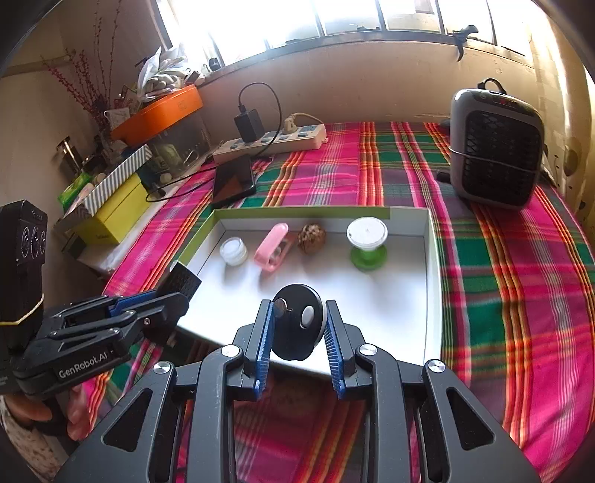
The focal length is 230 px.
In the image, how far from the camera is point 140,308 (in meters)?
0.125

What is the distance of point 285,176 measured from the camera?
0.345 meters

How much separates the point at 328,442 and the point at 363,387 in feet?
0.307

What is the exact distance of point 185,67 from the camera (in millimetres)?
390

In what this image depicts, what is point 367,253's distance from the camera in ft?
0.621

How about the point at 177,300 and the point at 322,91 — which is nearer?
the point at 177,300

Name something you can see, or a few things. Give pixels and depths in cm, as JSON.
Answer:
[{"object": "white tray", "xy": [433, 268], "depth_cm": 14.9}, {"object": "pink clip", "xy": [272, 247], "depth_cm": 21.2}, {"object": "black disc", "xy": [298, 321], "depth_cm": 10.8}]

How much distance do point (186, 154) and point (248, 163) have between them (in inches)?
10.43

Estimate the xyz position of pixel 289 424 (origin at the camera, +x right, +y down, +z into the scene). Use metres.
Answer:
(-0.005, 0.122, 0.126)

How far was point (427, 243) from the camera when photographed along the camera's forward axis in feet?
0.581

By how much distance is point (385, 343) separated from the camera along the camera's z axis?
14.7 centimetres

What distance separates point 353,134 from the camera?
406 millimetres

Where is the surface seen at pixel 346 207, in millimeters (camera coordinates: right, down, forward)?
(47, -39, 205)

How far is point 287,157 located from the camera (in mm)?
392

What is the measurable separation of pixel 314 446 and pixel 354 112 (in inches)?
23.04

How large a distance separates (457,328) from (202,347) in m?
0.217

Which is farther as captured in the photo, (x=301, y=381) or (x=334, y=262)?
(x=334, y=262)

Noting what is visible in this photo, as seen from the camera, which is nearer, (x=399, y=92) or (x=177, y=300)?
(x=177, y=300)
